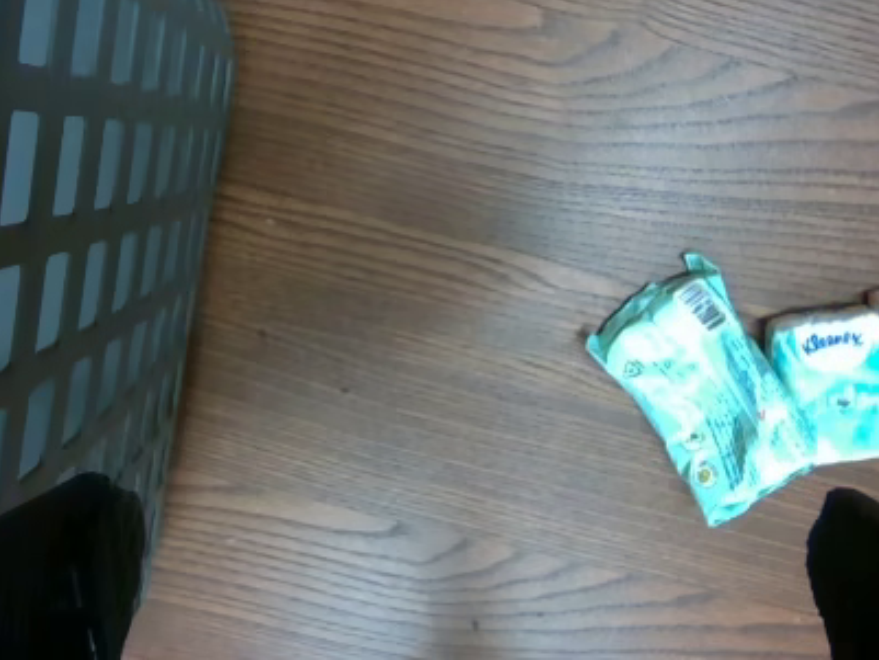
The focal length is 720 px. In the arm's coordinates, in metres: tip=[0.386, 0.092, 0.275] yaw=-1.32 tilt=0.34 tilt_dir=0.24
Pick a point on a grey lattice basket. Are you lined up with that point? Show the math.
Grey lattice basket: at (44, 191)
Spot straight below the gripper: (465, 268)
Gap right in the picture ~ -0.102 m
Gap up in the picture ~ 0.042 m
Picture right, in the arm's axes = (cos(yaw), sin(yaw)) = (cos(-1.32), sin(-1.32)) = (0.248, -0.969)
Picture up, in the arm's axes = (-sin(yaw), cos(yaw)) = (0.969, 0.248)
Move = gap right * picture right + gap up * picture up = -0.102 * (0.248, -0.969) + 0.042 * (0.969, 0.248) = (0.015, 0.109) m
New position = tip + move = (0.386, 0.092) + (0.015, 0.109) = (0.401, 0.201) m
Distance to move = sqrt(0.015**2 + 0.109**2) = 0.110 m
Lined up (within 0.02 m)? 0.110 >= 0.02, so no
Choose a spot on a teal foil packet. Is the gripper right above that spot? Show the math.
Teal foil packet: at (674, 349)
Spot straight below the gripper: (465, 268)
Gap right in the picture ~ 0.105 m
Gap up in the picture ~ -0.036 m
Picture right, in the arm's axes = (cos(yaw), sin(yaw)) = (cos(-1.32), sin(-1.32)) = (0.248, -0.969)
Picture up, in the arm's axes = (-sin(yaw), cos(yaw)) = (0.969, 0.248)
Move = gap right * picture right + gap up * picture up = 0.105 * (0.248, -0.969) + (-0.036) * (0.969, 0.248) = (-0.009, -0.111) m
New position = tip + move = (0.386, 0.092) + (-0.009, -0.111) = (0.377, -0.019) m
Distance to move = sqrt((-0.009)**2 + (-0.111)**2) = 0.111 m
Lined up (within 0.02 m)? 0.111 >= 0.02, so no
